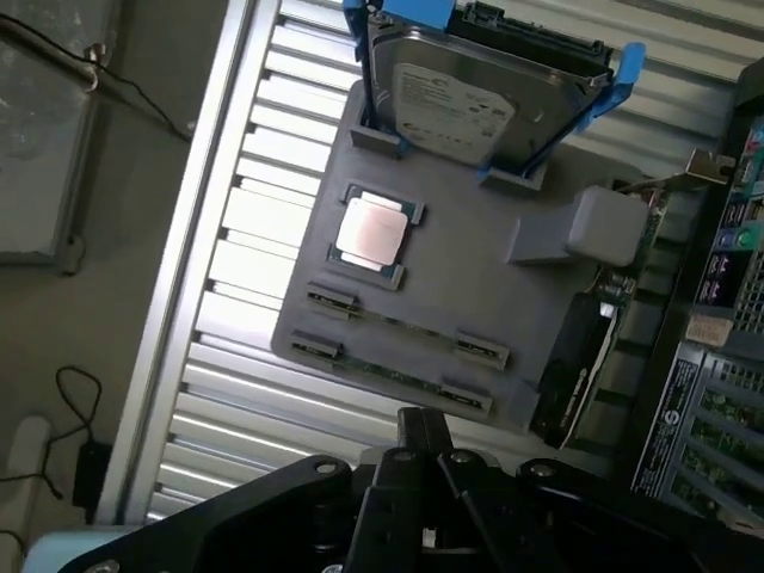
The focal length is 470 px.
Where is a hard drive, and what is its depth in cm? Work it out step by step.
Location: (486, 90)
Opposite edges: (361, 46), (587, 120)
Apparent span = √((587 - 361)² + (120 - 46)²) = 238 px
Real span ≈ 10.7 cm
Depth = focal length × real span / apparent span = 470 × 10.7 / 238 = 21.1 cm
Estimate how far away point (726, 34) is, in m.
0.333
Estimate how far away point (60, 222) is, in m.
1.114
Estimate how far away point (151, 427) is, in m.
0.357
